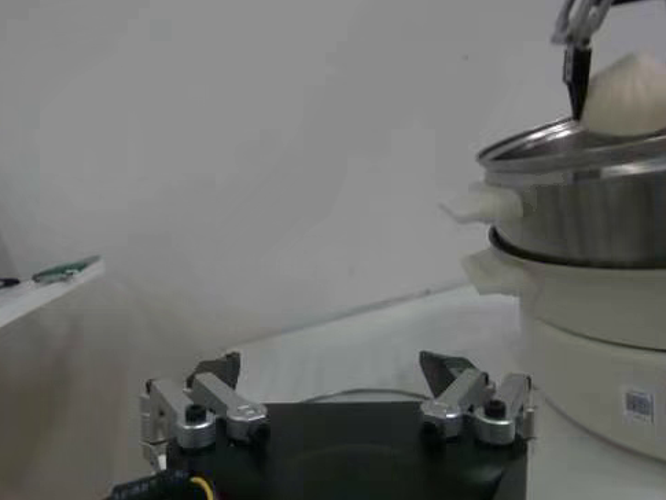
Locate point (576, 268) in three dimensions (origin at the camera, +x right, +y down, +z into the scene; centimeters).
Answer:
(15.5, 1.2, 29.5)

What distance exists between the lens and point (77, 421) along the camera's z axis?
2.661ft

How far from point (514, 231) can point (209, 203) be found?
19.16 inches

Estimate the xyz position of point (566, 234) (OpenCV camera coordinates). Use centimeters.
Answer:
(15.0, -1.0, 29.8)

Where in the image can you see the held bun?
(633, 94)

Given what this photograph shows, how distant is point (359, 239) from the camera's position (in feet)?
2.307

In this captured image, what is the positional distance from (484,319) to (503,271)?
24.7 cm

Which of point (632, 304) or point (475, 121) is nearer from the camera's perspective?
point (632, 304)

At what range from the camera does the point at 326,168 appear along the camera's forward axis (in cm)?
67.8

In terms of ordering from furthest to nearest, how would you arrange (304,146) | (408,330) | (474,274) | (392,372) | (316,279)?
(316,279) > (304,146) > (408,330) > (392,372) > (474,274)

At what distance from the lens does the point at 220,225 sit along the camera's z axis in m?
0.707

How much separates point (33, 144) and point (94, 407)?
1.550ft

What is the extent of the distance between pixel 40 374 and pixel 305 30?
74.8cm

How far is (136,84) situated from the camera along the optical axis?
65.9 cm

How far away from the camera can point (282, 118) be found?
26.09 inches

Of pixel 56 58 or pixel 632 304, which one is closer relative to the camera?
pixel 632 304

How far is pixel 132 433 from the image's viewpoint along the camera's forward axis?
0.811 meters

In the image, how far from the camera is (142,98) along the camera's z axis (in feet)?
2.176
